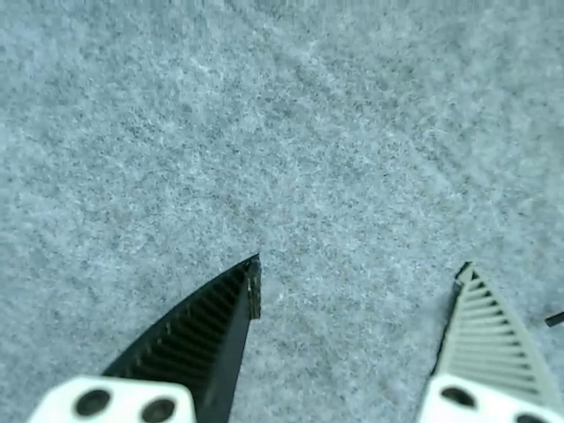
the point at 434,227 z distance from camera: 15.1 centimeters
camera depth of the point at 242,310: 11.3 centimeters
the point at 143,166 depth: 14.0 centimeters
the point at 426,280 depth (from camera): 15.4 centimeters
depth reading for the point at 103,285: 14.7 centimeters
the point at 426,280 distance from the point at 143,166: 11.3 centimeters
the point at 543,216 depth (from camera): 15.3 centimeters
